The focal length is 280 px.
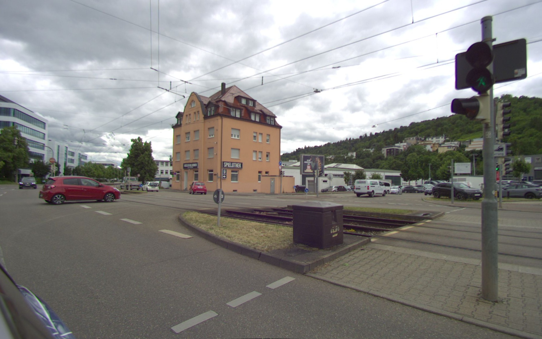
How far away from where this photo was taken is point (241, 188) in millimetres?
46296

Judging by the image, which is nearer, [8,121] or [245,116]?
[245,116]

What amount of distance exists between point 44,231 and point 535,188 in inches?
1468

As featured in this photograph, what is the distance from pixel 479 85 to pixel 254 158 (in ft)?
149

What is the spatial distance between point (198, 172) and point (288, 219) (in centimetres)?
3614

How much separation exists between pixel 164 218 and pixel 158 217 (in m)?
0.51

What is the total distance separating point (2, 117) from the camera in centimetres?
7872

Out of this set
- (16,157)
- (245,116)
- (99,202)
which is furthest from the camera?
(16,157)

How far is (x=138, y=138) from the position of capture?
7769 centimetres

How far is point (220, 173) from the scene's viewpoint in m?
43.5

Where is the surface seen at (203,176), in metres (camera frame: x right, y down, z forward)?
(-10.25, 1.29, 45.83)

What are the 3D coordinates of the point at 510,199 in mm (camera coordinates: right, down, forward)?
(21063, 2606, 24313)

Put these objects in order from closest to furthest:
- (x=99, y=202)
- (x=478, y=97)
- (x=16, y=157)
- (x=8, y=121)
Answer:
(x=478, y=97) → (x=99, y=202) → (x=16, y=157) → (x=8, y=121)

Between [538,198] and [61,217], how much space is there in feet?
118

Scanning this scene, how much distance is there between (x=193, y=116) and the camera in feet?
159

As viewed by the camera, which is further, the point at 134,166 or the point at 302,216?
the point at 134,166

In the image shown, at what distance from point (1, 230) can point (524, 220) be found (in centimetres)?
1762

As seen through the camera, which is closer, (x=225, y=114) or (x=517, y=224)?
(x=517, y=224)

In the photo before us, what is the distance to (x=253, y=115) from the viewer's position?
1927 inches

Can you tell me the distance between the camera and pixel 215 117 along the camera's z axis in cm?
4376

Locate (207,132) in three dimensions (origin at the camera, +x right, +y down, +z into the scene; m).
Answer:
(-9.70, -5.67, 45.66)

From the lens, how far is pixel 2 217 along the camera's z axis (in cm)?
1049

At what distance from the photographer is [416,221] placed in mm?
11345
